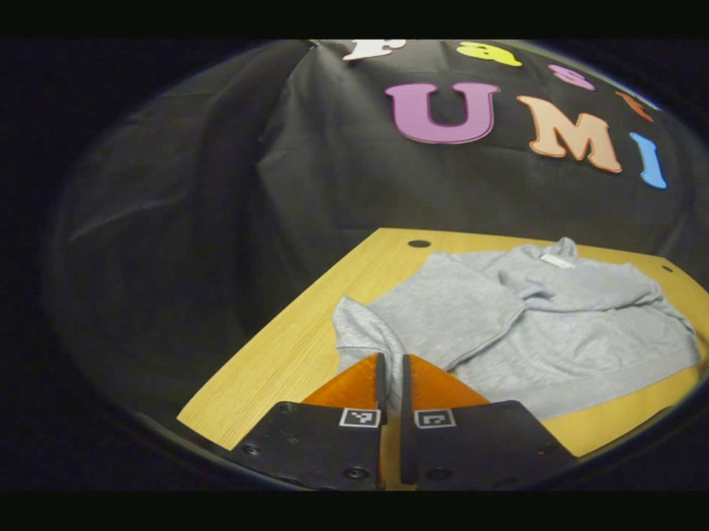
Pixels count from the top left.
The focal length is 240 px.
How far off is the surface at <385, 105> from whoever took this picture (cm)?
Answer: 51.4 cm
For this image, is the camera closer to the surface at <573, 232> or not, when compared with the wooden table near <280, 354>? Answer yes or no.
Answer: no
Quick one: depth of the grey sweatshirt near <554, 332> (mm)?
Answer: 200 mm
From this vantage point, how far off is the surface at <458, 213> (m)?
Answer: 0.600 m
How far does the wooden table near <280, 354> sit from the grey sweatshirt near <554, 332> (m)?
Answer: 0.344 m
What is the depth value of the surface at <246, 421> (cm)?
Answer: 16.8 cm
